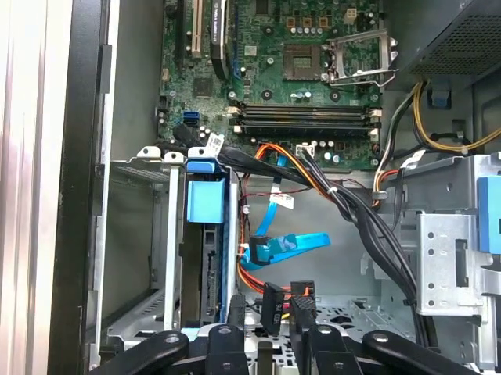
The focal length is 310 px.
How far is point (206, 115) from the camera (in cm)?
34.3
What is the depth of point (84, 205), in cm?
18.1
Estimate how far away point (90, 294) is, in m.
0.183
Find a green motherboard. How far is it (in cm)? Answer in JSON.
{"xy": [277, 56], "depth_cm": 34.7}
